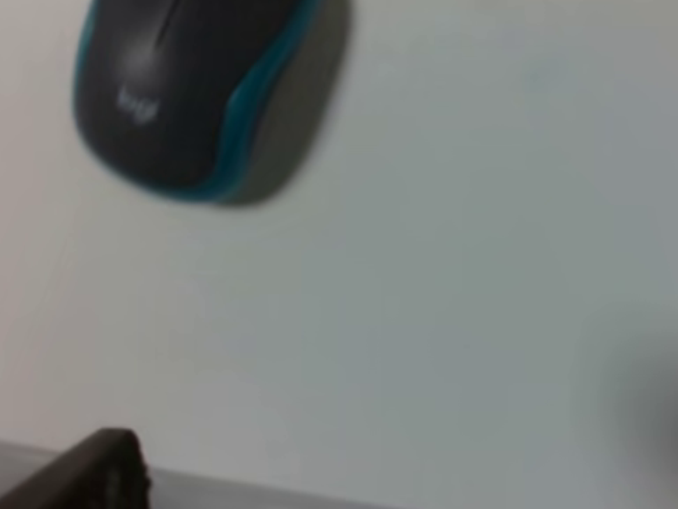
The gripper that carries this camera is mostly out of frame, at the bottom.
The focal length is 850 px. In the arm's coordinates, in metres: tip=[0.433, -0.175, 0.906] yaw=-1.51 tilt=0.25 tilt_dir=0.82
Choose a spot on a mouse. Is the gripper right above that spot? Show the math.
Mouse: pixel (198, 21)
Spot straight below the gripper: (514, 261)
Error right in the image ≈ -0.086 m
Error up in the image ≈ 0.070 m
Image right, in the arm's axes = (cos(yaw), sin(yaw)) = (cos(-1.51), sin(-1.51)) = (0.061, -0.998)
Image up, in the arm's axes = (-sin(yaw), cos(yaw)) = (0.998, 0.061)
Move = error right × image right + error up × image up = -0.086 × (0.061, -0.998) + 0.070 × (0.998, 0.061) = (0.065, 0.090) m
Goal = tip + move = (0.433, -0.175) + (0.065, 0.090) = (0.498, -0.085) m
Distance to move = √(0.065² + 0.090²) = 0.111 m
Lined up (within 0.02 m)? 0.111 ≥ 0.02, so no
